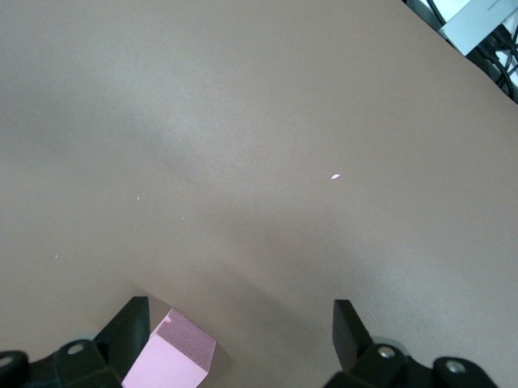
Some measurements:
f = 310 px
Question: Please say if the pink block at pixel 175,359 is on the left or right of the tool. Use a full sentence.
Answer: To bring the tool in line with the pink block at pixel 175,359, nudge it left.

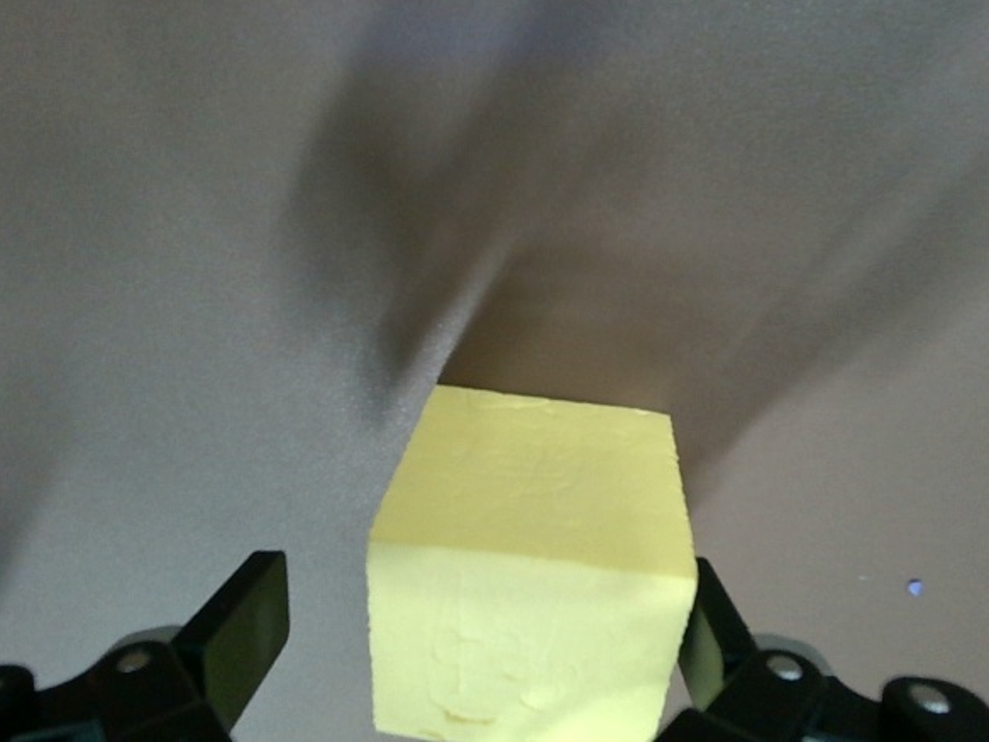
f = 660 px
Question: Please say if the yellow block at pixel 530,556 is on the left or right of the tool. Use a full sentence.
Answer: To bring the tool in line with the yellow block at pixel 530,556, nudge it right.

